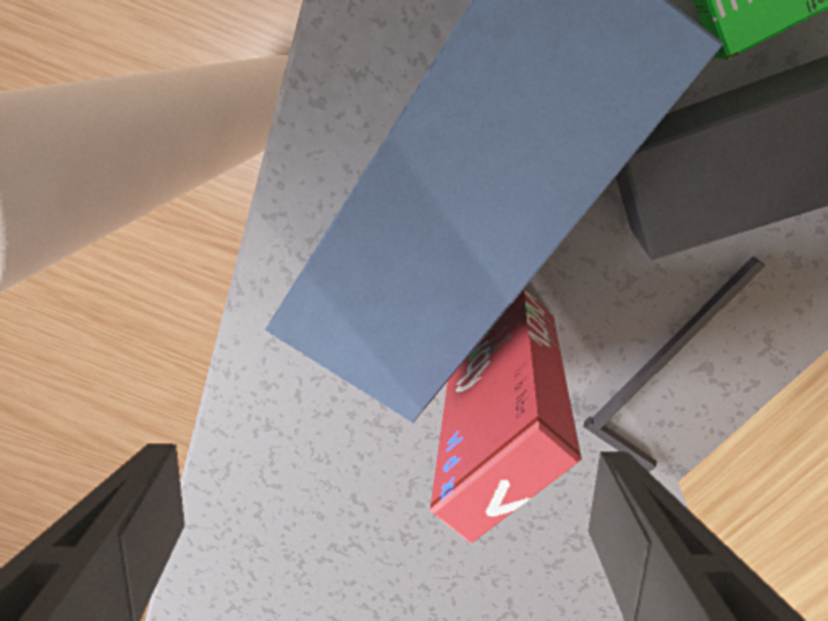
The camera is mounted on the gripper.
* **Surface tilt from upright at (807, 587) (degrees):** 90 degrees
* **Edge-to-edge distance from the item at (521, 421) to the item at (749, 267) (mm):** 31 mm
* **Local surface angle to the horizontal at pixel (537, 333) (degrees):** 90 degrees
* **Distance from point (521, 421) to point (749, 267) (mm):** 91 mm
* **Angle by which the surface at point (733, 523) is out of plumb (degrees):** 0 degrees
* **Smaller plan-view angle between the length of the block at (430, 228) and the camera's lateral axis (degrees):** 57 degrees
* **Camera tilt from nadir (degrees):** 24 degrees
